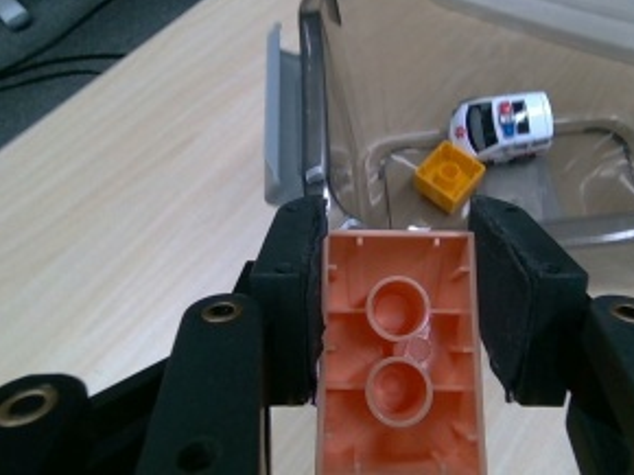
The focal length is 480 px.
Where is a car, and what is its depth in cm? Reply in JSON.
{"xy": [499, 123], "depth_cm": 29.1}
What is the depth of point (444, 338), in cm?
8.8
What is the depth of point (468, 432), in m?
0.080
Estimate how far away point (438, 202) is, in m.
0.307
